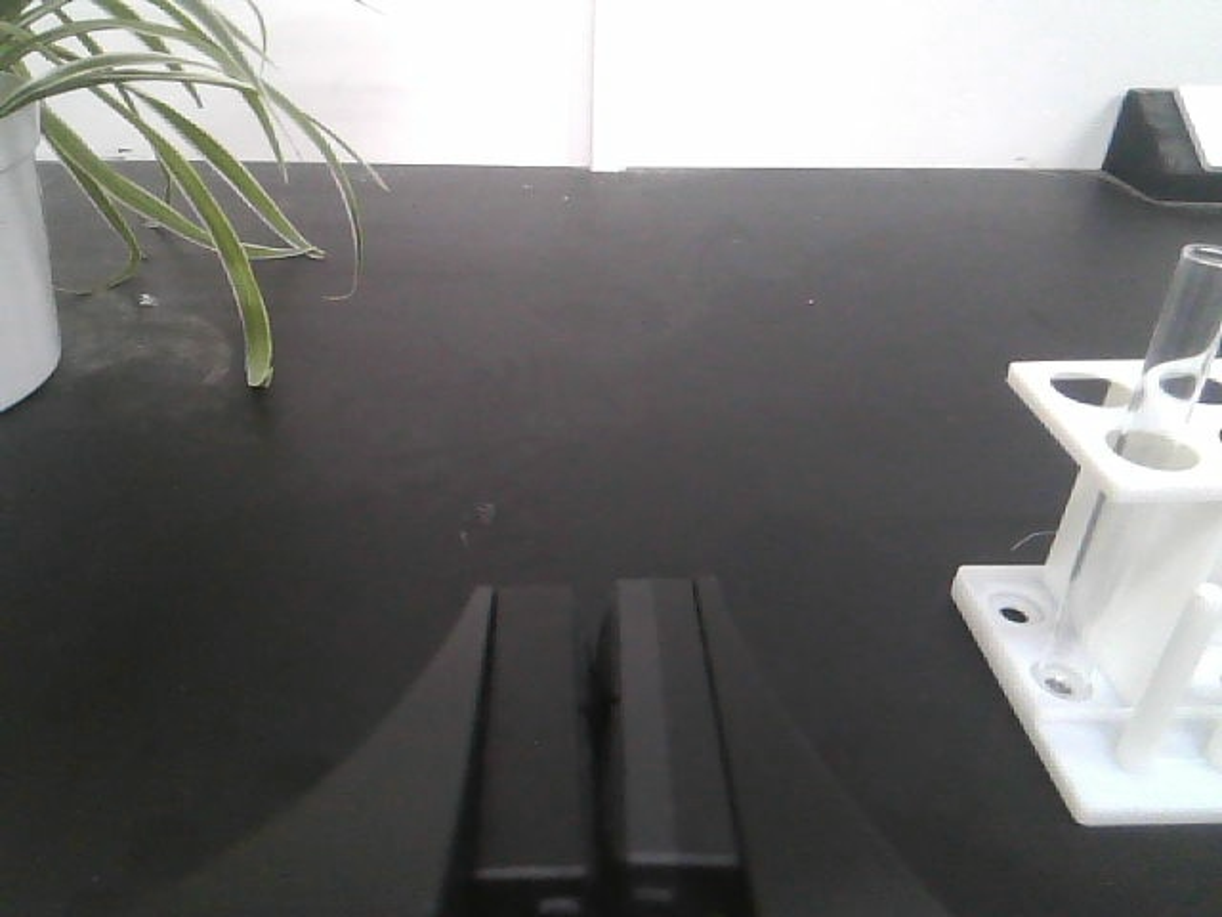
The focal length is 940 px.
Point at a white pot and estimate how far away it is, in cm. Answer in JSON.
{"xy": [31, 354], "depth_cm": 45.3}
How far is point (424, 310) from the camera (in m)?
0.555
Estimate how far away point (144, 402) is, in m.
0.456
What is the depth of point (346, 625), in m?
0.331
